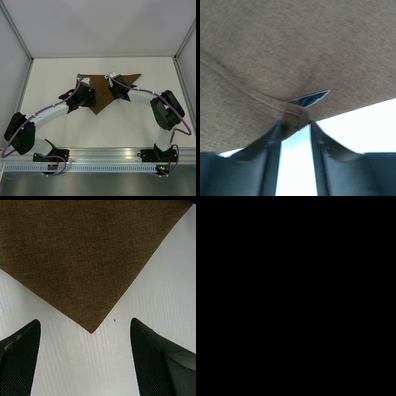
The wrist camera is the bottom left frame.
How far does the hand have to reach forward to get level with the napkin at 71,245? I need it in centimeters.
10.2 cm.
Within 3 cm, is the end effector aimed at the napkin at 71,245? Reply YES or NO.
YES.
